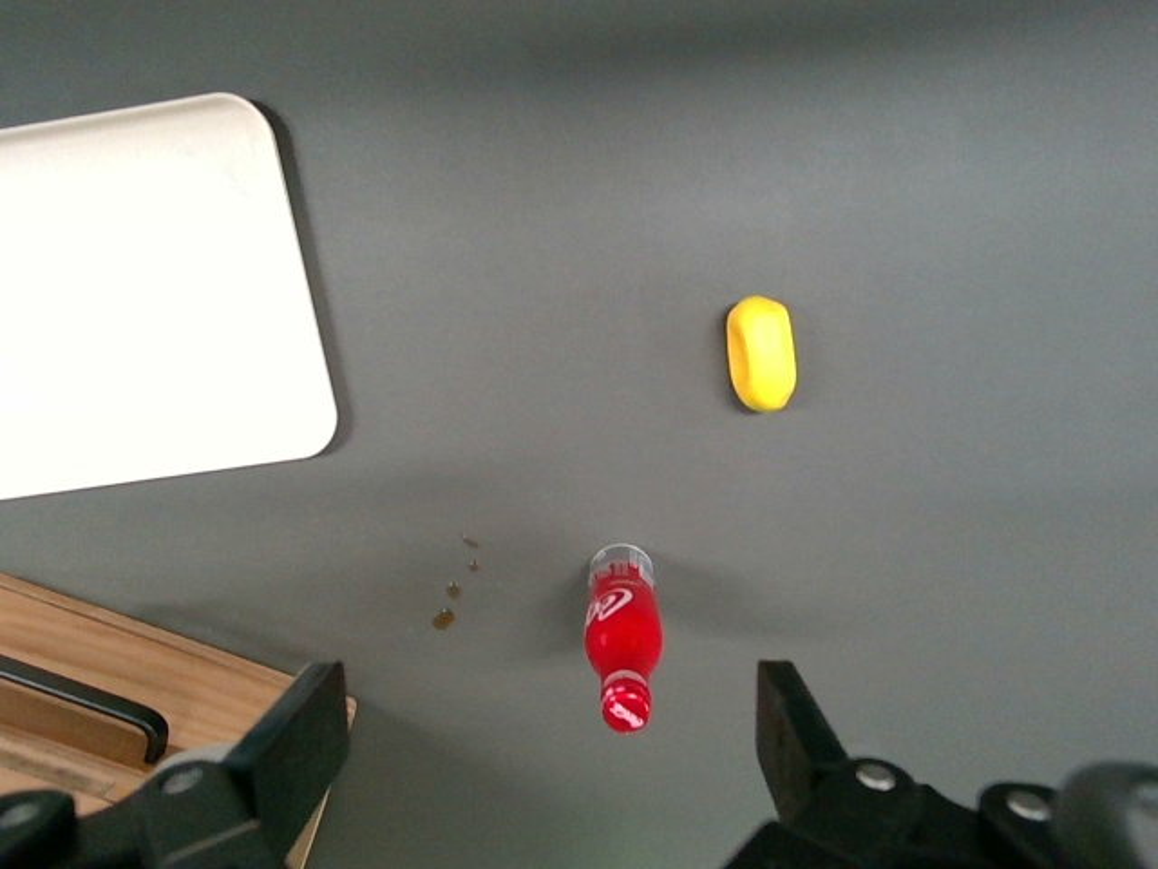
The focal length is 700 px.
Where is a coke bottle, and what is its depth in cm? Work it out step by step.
Location: (621, 636)
Edge pixels: (583, 639), (663, 639)
Apparent size = 663 - 583 = 80 px
Real size ≈ 5.1 cm
Depth = focal length × real size / apparent size = 700 × 5.1 / 80 = 44.6 cm
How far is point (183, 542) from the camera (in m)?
0.569
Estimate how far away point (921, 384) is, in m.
0.525
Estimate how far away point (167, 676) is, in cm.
53.8
